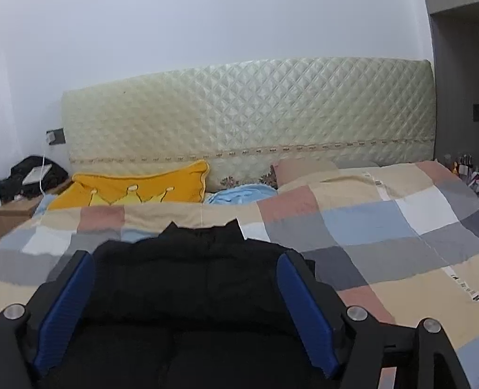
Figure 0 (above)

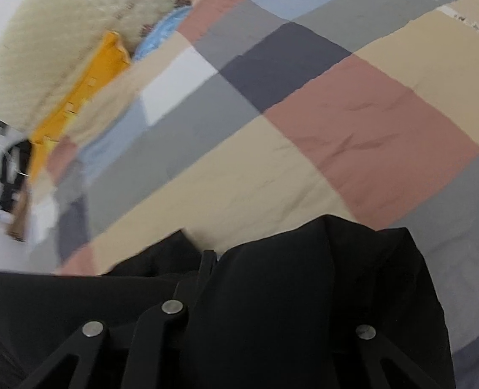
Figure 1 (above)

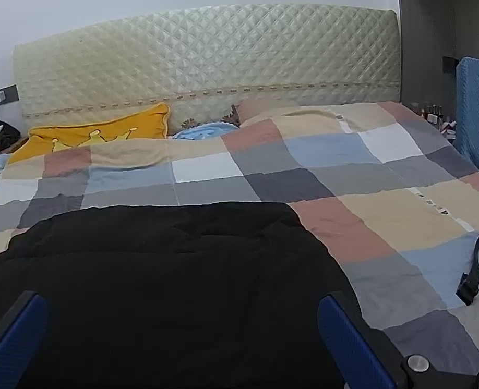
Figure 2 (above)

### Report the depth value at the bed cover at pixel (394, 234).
61.9 cm.

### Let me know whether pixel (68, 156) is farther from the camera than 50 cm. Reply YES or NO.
YES.

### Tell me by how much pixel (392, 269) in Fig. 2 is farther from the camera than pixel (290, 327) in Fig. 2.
22.3 cm.

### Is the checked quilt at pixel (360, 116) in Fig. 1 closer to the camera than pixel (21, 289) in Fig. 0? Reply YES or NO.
YES.

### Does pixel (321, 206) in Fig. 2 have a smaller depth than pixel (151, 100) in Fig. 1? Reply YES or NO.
NO.

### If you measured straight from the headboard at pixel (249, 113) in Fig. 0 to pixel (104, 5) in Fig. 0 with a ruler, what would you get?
87.6 cm.

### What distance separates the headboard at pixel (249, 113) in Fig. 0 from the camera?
113.0 cm.

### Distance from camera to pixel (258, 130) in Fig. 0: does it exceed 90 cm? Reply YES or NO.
YES.

